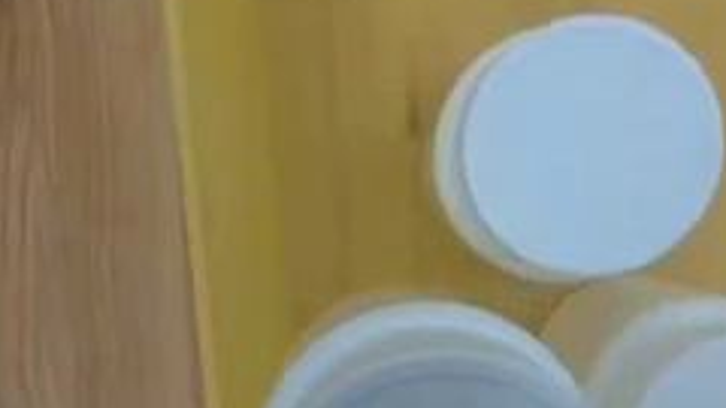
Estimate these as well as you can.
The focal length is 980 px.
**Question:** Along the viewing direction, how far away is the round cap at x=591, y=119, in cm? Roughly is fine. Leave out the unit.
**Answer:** 13

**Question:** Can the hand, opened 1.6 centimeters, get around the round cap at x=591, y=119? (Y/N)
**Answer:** N

